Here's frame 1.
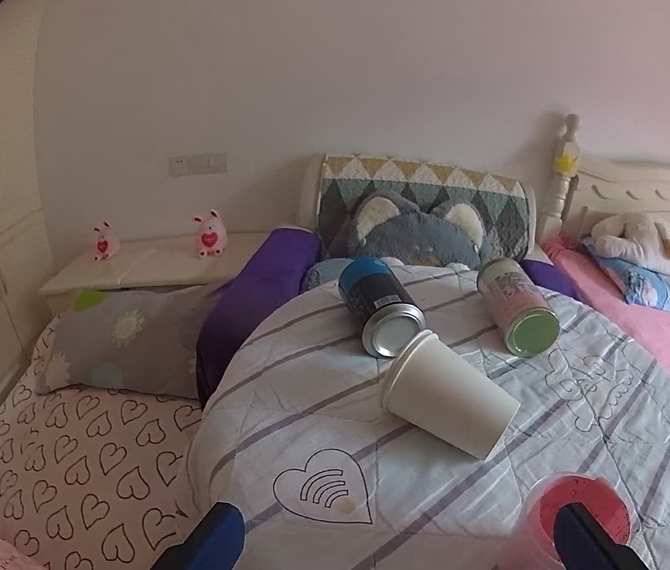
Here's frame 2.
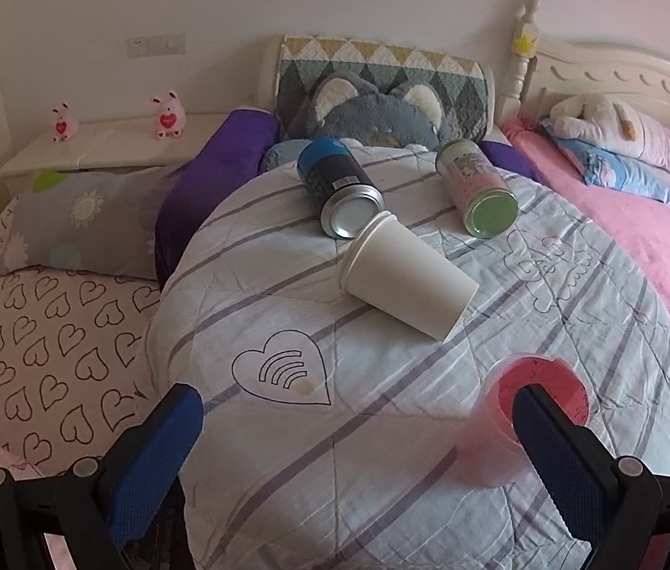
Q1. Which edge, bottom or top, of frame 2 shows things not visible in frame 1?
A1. bottom

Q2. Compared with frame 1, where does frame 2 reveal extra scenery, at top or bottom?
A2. bottom

